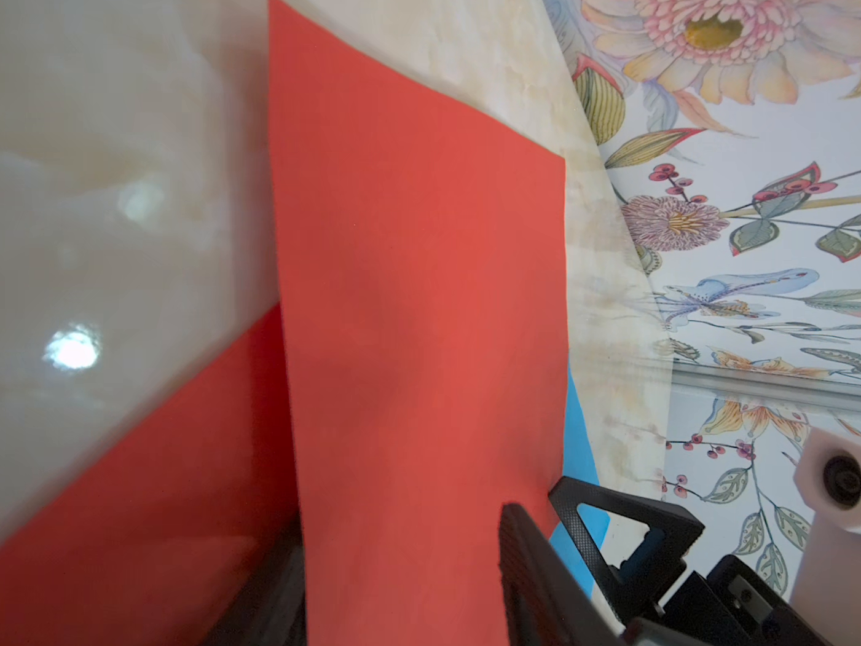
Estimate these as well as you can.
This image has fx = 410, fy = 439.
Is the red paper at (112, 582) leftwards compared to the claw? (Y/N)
Y
